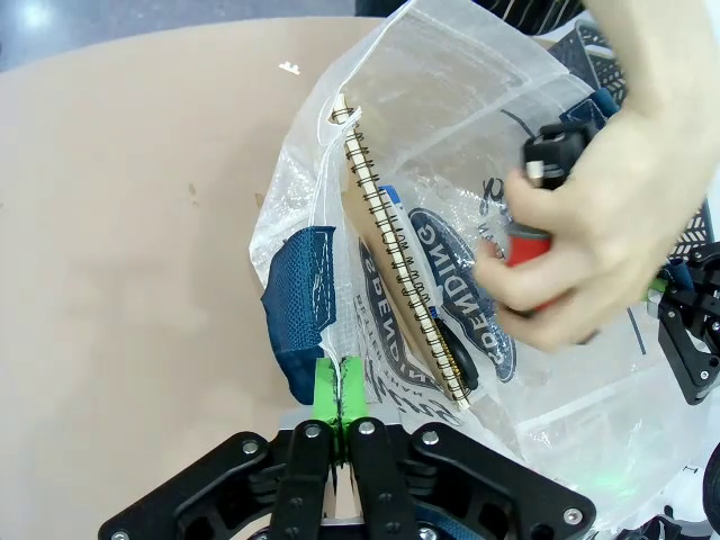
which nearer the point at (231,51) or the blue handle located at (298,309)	the blue handle located at (298,309)
